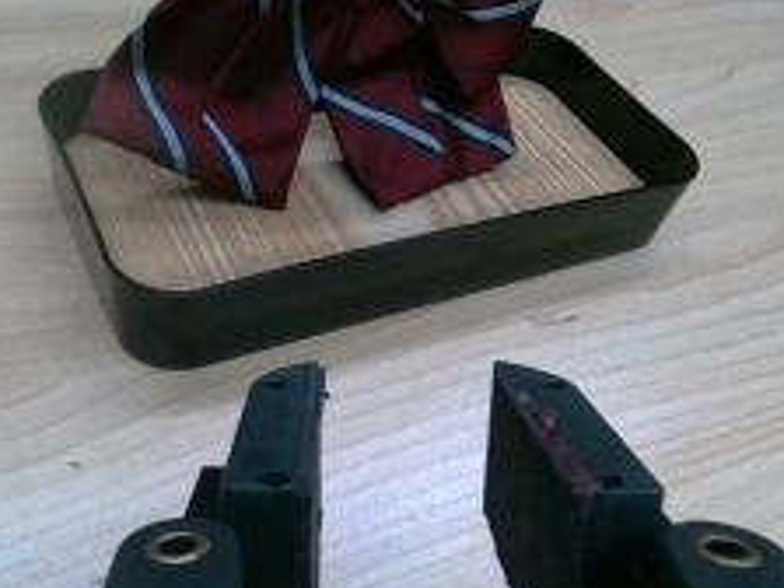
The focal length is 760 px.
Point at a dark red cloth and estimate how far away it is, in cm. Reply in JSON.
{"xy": [274, 43], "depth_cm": 22.0}
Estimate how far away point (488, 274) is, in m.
0.236
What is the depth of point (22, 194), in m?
0.236
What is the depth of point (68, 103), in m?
0.229
